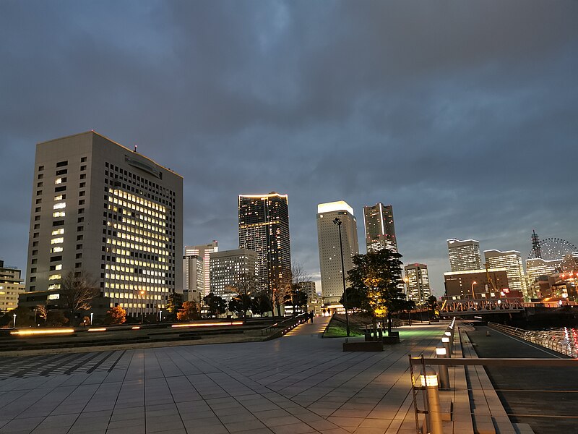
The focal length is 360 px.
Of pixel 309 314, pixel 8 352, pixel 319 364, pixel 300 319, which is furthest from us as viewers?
pixel 309 314

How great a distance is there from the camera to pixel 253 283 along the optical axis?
3076 inches

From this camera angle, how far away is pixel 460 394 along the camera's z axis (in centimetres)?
937

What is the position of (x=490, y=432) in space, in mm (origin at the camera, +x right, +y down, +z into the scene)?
(3552, 3794, 6410)

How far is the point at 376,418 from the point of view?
25.2 feet

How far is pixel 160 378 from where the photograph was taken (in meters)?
14.4

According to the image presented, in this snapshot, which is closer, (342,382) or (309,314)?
(342,382)

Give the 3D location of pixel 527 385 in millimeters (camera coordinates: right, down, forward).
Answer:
(7089, 5023, 10812)

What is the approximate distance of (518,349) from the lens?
22984 mm

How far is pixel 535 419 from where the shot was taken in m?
7.56

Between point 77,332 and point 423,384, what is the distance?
51349 millimetres

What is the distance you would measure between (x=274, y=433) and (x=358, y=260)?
850 inches

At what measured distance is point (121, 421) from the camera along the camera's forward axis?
8312 mm

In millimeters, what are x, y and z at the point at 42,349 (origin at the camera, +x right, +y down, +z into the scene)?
(-20437, 10982, 30078)

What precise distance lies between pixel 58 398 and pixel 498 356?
65.8 ft

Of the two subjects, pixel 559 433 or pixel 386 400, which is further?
pixel 386 400

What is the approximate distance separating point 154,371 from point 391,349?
13.7 meters

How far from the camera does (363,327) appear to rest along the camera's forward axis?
50.2 meters

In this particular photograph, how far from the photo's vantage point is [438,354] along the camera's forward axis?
889cm

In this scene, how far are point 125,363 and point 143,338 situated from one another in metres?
14.5

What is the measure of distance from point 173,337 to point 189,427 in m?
30.2

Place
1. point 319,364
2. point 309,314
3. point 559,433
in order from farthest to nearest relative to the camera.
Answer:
point 309,314
point 319,364
point 559,433

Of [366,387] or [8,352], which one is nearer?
[366,387]
